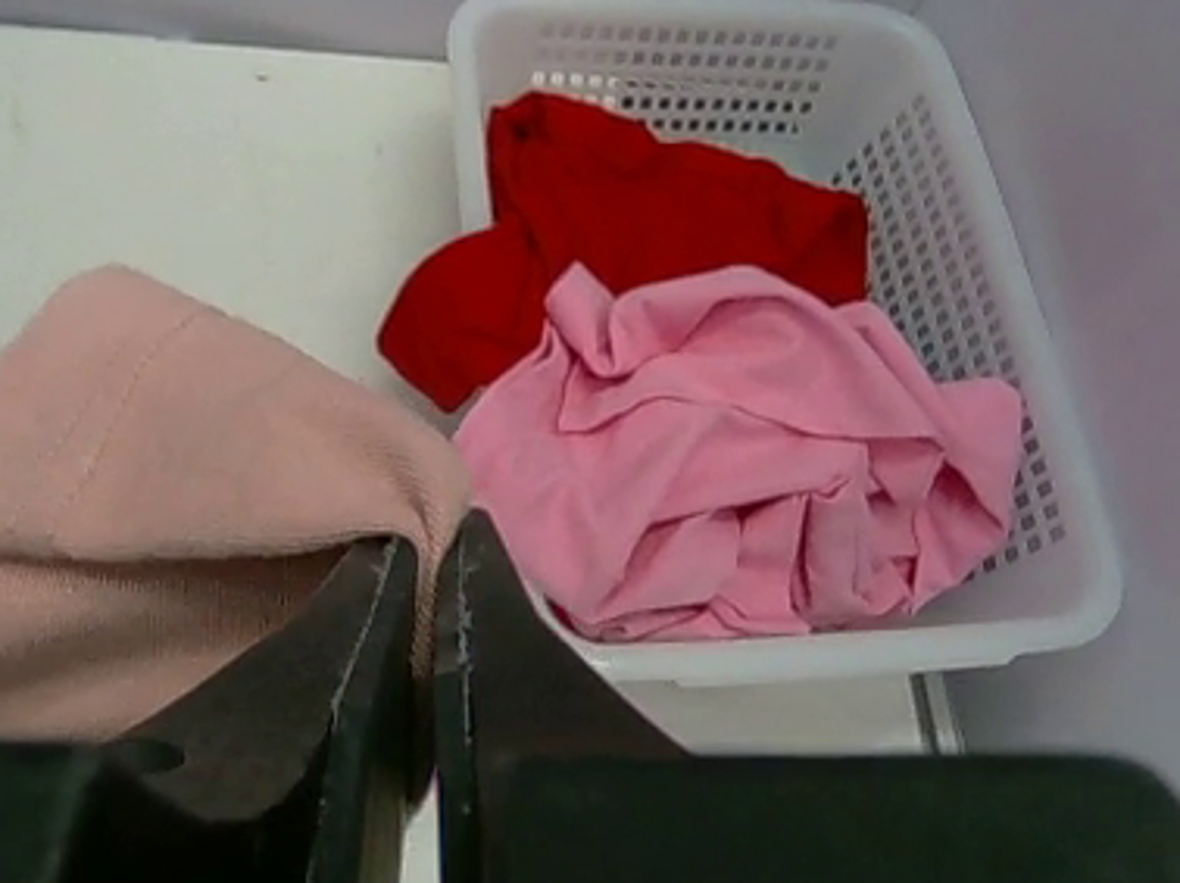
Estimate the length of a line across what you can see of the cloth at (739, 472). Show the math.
Real size ≈ 15.1 cm
Edges: (739, 269), (739, 634)
Size in pixels = 634 − 269 = 365 px
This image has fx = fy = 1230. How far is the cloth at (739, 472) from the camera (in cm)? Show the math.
Depth = focal length × real size / size in pixels = 1230 × 15.1 / 365 = 50.9 cm
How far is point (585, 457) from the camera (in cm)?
50.3
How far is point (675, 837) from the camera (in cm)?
3.3
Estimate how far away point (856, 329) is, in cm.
54.1
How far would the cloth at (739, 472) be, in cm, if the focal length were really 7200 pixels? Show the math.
Depth = focal length × real size / size in pixels = 7200 × 15.1 / 365 = 297.9 cm
